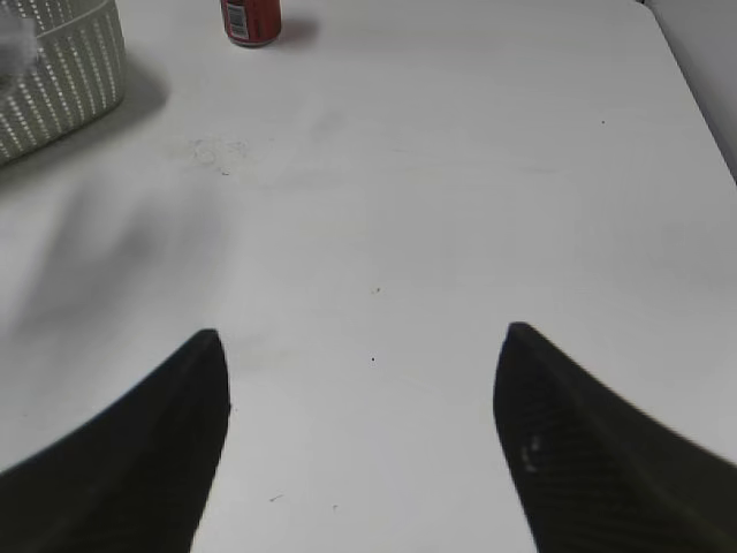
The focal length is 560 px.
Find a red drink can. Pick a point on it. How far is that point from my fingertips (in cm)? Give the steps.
Where the fingertips would meet: at (365, 374), depth ≈ 12.1 cm
Red drink can: at (250, 17), depth ≈ 53.9 cm
Ahead = object depth - fingertip depth = 53.9 - 12.1 = 41.8 cm
Right of the fingertips ≈ -11.3 cm
Down from the fingertips ≈ -25.0 cm
Distance = √(ahead² + right² + down²) = √(41.8² + (-11.3)² + (-25.0)²) = 50.0 cm
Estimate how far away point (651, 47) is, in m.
0.578
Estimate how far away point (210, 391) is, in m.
0.106
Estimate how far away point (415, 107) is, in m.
0.511
